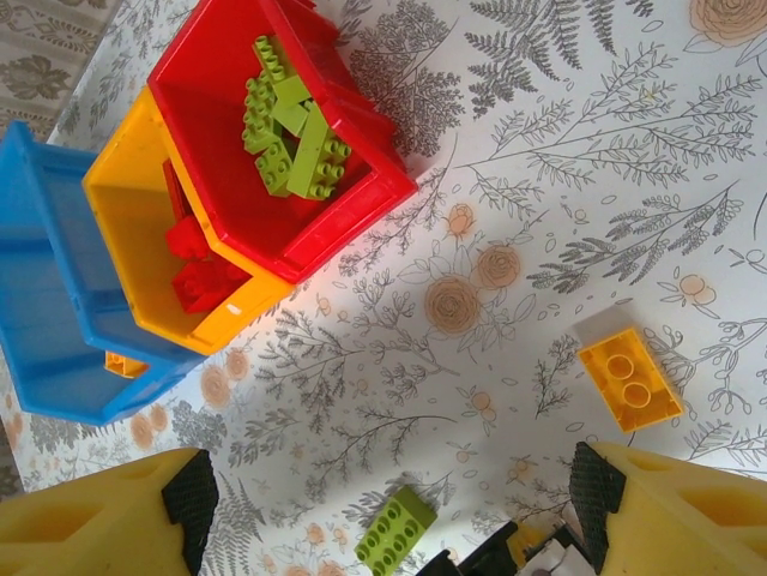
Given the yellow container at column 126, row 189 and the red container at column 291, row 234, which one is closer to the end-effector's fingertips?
the red container
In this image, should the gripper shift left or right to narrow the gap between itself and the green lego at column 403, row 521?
right
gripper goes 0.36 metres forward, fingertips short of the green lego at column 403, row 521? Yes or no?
no
